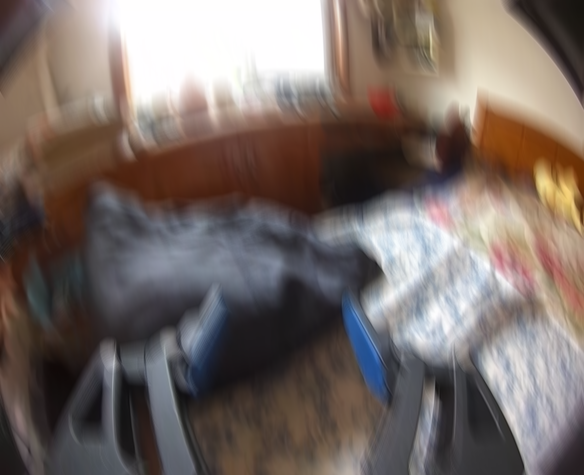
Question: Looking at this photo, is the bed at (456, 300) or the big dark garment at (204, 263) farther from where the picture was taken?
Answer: bed

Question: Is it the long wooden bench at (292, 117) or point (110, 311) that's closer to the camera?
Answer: point (110, 311)

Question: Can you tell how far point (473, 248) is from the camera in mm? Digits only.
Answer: 451

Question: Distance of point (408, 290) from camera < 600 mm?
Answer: yep

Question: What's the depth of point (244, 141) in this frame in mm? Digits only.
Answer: 738

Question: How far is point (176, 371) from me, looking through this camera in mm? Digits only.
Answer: 63

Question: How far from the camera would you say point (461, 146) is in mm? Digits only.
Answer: 941

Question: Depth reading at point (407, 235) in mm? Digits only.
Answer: 508

